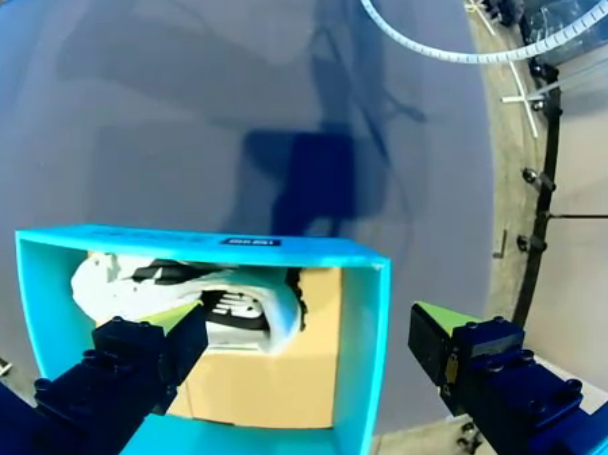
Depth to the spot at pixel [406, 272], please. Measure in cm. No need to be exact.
About 36cm from the camera.
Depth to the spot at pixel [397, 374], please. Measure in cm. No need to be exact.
About 37cm from the camera.
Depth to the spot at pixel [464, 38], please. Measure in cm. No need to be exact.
About 35cm from the camera.
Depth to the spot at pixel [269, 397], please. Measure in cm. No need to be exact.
About 35cm from the camera.
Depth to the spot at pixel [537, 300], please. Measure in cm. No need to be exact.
About 108cm from the camera.
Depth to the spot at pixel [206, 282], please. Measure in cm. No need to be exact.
About 25cm from the camera.
